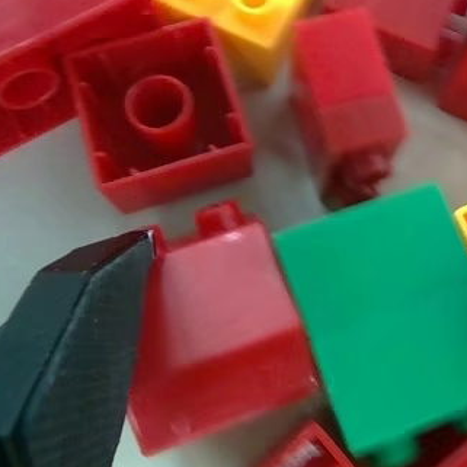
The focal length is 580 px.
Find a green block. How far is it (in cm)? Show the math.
Pixel: (406, 339)
Edge pixels: (354, 207), (439, 424)
Size in the image = sqrt((439 - 354)^2 + (424 - 207)^2) = 233 px
Physical size: about 3.9 cm
Depth = focal length * physical size / size in the image = 580 * 3.9 / 233 = 9.7 cm
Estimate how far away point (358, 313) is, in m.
0.097
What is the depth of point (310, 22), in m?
0.112
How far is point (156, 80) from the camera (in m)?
0.117
